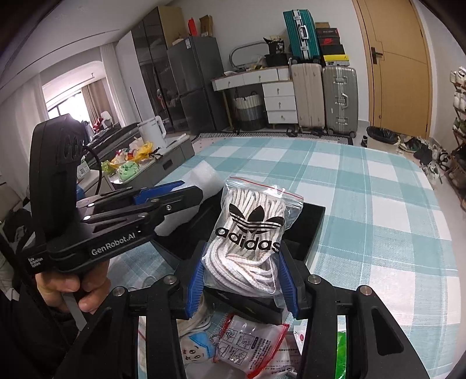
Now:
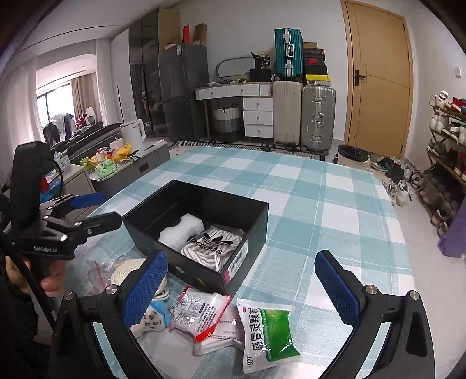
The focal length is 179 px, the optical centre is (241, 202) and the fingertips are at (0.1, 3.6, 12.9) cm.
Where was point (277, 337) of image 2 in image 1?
[337, 363]
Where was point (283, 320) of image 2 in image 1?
[342, 344]
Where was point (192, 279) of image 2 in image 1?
[239, 305]
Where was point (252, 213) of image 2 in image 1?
[305, 219]
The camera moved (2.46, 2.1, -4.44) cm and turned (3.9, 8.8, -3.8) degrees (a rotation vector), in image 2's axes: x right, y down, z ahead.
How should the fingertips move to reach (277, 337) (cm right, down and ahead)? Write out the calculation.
Same point in image 1: (337, 363)
Lens distortion: too large to triangulate
Depth ≈ 13.5 cm
Right of the camera ≈ 3.5 cm
Down from the camera ≈ 13.1 cm
From the fingertips = (right, down, depth) − fingertips = (3.5, 13.1, 13.5) − (0.1, 3.6, 12.9) = (3.4, 9.5, 0.6) cm
Is that point where the fingertips would close? no
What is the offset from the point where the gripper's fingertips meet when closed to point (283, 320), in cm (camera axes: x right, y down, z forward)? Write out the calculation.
Same point in image 1: (342, 344)
Lens distortion: too large to triangulate
Depth ≈ 15.3 cm
Right of the camera ≈ 4.3 cm
Down from the camera ≈ 12.3 cm
From the fingertips = (right, down, depth) − fingertips = (4.3, 12.3, 15.3) − (0.1, 3.6, 12.9) = (4.2, 8.7, 2.4) cm
Is that point where the fingertips would close? no
